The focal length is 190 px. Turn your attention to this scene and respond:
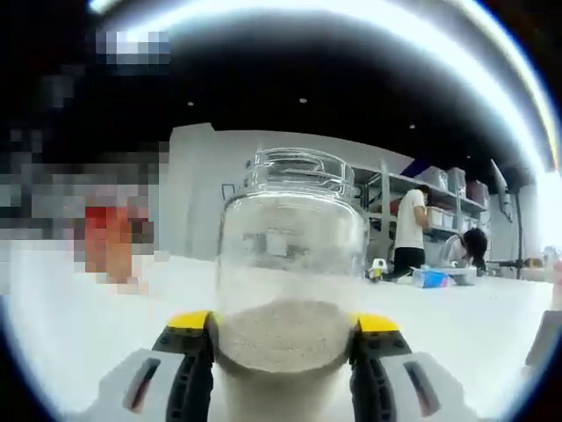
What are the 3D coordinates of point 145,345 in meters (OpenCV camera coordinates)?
(-0.148, 0.127, 0.128)

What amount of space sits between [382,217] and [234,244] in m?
2.09

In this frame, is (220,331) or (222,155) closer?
(220,331)

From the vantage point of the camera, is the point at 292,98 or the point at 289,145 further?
the point at 289,145

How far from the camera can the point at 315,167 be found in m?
0.08

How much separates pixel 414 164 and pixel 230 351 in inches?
145.59

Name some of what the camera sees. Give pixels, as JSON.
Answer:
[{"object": "clear glass jar", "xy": [290, 263]}]

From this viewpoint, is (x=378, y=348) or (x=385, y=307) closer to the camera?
(x=378, y=348)

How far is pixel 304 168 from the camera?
0.258 feet

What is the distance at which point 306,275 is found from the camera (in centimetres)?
6.7

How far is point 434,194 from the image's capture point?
2.09m

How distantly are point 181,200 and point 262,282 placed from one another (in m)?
2.79

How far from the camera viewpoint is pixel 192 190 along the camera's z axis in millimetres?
2425

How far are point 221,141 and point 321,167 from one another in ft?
9.93

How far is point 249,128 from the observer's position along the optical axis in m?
2.62

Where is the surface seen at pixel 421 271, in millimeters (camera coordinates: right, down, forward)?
(530, 162, 546)

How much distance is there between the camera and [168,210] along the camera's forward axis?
2375 millimetres

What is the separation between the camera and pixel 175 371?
0.143 feet
